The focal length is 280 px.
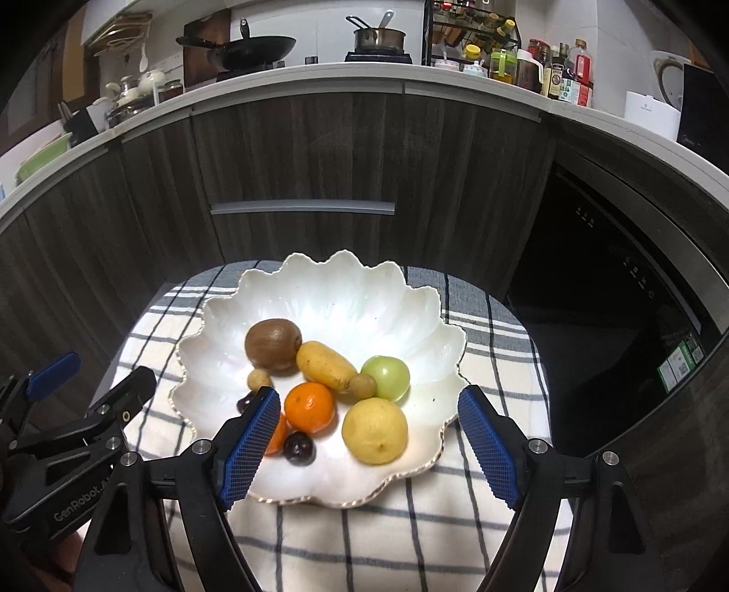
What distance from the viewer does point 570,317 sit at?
0.505m

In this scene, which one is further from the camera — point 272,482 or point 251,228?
point 251,228

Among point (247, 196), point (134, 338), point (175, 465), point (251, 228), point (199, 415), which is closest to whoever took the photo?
point (175, 465)

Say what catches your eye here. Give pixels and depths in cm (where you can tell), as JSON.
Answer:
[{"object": "wok", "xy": [246, 47]}, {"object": "white scalloped bowl", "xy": [401, 296], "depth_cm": 32.0}, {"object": "checked cloth", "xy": [410, 537], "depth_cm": 18.3}]

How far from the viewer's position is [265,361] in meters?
0.265

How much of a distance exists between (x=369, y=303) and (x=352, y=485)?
208 mm

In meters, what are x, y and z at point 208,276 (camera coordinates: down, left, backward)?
(-0.064, 0.270, -0.419)

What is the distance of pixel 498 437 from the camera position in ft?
0.258

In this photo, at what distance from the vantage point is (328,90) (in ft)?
1.665

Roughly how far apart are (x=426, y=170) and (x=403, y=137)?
10.9 cm

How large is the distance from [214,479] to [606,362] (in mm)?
572

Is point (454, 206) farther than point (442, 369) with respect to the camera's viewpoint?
Yes

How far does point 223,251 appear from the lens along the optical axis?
87.2 centimetres

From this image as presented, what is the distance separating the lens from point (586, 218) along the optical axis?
425 mm

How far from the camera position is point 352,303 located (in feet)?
1.122

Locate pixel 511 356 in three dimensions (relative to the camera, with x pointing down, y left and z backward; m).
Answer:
(0.055, -0.181, -0.321)

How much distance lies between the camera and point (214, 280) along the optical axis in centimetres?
41.2

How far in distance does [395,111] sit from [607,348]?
67.7cm
